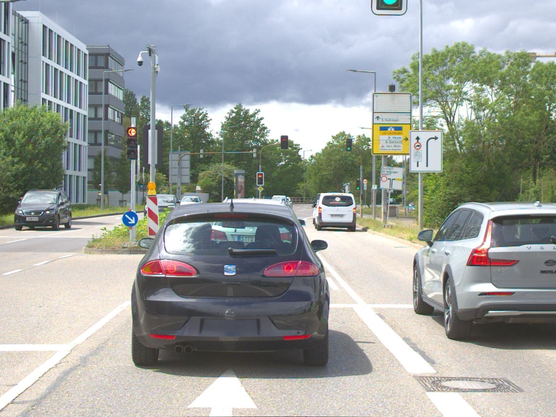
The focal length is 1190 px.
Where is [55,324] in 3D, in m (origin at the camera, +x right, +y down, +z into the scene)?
(-2.61, 1.35, 13.94)

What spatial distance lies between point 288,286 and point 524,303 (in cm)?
301

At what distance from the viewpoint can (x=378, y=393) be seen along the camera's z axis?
9281mm

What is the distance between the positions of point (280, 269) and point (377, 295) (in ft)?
29.9

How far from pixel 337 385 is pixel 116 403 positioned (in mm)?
2000

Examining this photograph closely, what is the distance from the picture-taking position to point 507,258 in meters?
11.8

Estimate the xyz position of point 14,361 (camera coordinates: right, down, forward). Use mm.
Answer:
(-2397, 1383, 10832)

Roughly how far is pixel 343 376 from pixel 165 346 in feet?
5.08

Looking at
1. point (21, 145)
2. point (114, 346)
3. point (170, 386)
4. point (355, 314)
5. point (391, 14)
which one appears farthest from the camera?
point (21, 145)

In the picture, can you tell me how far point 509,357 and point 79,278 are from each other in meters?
11.6

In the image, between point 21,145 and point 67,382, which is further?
point 21,145

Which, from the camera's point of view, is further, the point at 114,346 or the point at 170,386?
the point at 114,346

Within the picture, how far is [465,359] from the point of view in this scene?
11.2 meters

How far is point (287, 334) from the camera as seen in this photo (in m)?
9.67

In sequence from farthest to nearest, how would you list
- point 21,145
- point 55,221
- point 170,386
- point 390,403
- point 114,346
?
point 21,145, point 55,221, point 114,346, point 170,386, point 390,403

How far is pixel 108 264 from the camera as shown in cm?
2591

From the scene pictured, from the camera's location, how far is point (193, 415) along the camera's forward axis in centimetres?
822

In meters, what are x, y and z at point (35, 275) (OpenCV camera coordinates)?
(-4.57, 1.24, 22.44)

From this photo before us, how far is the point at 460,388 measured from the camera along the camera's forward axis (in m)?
9.56

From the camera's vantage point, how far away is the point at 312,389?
9.45 metres

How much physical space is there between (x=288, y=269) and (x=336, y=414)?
1.70 m

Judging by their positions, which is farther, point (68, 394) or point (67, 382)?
point (67, 382)

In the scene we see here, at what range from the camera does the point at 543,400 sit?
9061mm
